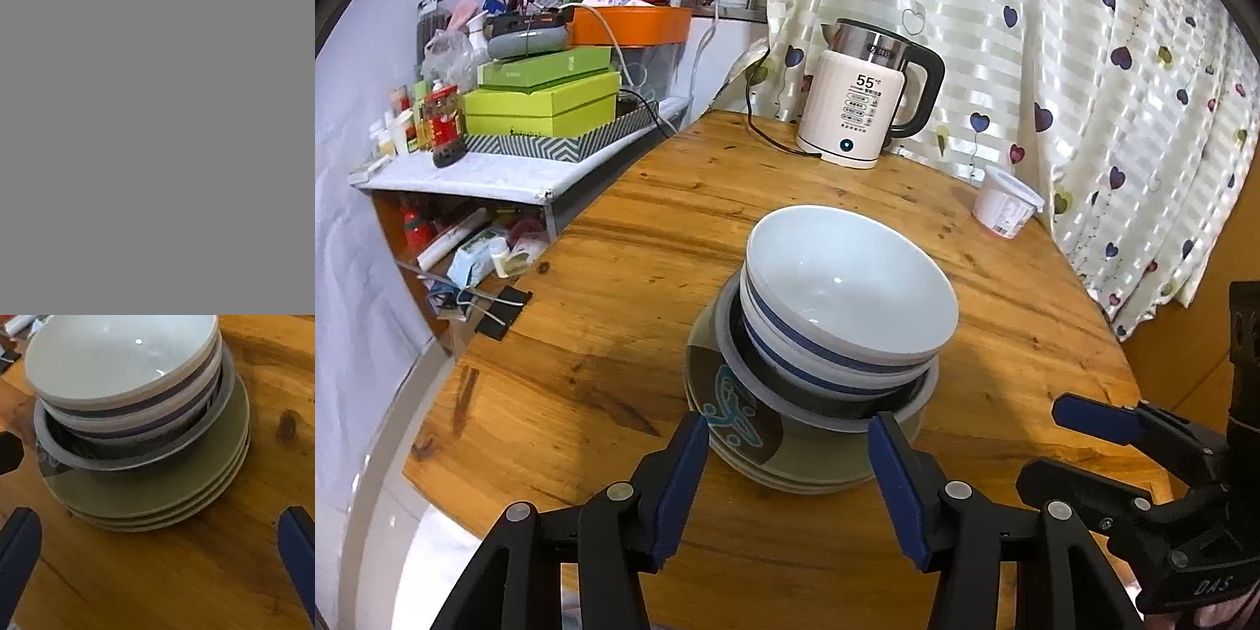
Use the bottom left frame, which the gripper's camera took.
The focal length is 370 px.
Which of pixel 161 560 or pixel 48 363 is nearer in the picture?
pixel 48 363

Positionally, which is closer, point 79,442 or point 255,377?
point 79,442

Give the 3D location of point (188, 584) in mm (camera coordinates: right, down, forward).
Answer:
(18, 65, 206)

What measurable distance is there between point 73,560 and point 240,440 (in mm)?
131

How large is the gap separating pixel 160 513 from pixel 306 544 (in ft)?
0.375

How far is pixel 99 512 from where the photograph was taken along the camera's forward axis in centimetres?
21.0

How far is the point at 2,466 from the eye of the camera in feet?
0.508

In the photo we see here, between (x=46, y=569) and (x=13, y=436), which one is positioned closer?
(x=13, y=436)

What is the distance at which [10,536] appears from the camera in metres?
0.099

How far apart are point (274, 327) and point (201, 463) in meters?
0.174

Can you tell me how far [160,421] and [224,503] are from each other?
7.9cm

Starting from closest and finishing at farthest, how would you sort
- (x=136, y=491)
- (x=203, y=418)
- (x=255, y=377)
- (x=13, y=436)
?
(x=13, y=436)
(x=203, y=418)
(x=136, y=491)
(x=255, y=377)

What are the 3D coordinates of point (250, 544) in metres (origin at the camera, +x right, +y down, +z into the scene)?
(0.054, 0.043, 0.208)

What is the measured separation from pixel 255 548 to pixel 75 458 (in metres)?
0.114

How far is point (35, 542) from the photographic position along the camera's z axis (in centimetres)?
11.2

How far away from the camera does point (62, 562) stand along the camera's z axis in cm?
23.5

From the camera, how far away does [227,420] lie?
0.218m

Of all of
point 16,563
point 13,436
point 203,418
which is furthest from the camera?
point 203,418

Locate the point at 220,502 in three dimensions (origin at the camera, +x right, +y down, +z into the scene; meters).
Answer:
(0.039, 0.020, 0.228)

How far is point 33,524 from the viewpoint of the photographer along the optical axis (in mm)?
111

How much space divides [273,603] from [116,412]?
13.1 cm

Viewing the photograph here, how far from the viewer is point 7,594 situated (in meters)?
0.090

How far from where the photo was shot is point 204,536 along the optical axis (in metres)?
0.219
